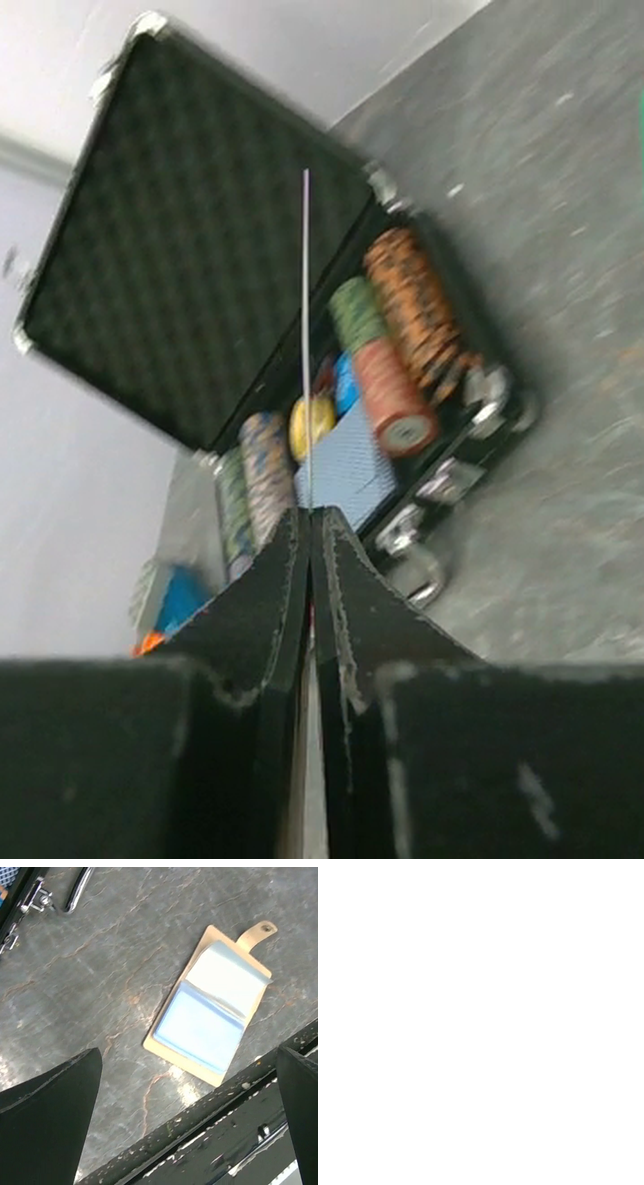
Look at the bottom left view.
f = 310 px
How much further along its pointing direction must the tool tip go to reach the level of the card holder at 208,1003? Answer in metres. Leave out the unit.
0.148
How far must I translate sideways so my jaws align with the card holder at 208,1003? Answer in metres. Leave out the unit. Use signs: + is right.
0.021
